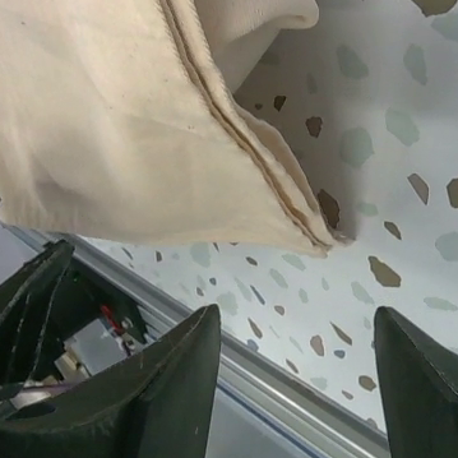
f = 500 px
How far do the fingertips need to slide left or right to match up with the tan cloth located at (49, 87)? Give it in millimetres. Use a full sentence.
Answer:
The horizontal offset in the image from the tool tip to the tan cloth located at (49, 87) is 118 millimetres left.
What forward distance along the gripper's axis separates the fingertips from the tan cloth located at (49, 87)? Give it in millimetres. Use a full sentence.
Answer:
The approach-axis offset between the TCP and the tan cloth located at (49, 87) is 130 millimetres.
